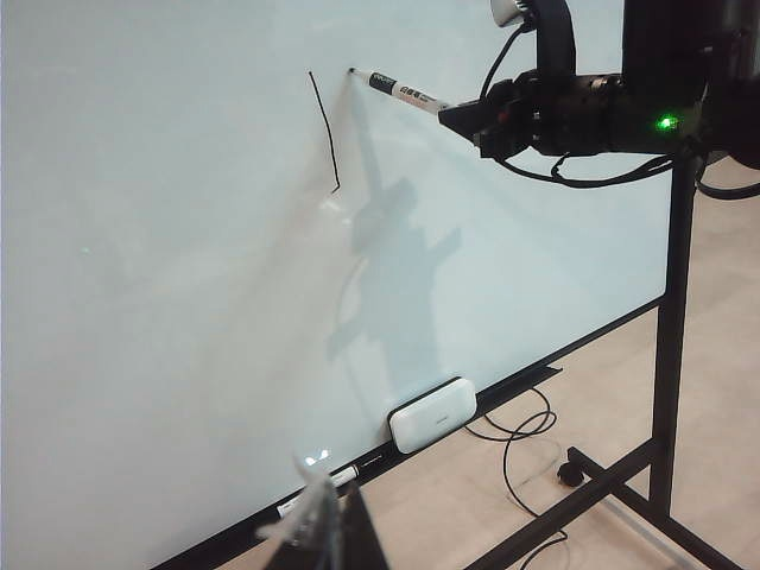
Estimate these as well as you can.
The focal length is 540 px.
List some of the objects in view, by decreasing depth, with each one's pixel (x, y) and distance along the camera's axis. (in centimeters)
white whiteboard eraser: [428, 418], 71.9 cm
whiteboard: [229, 255], 54.8 cm

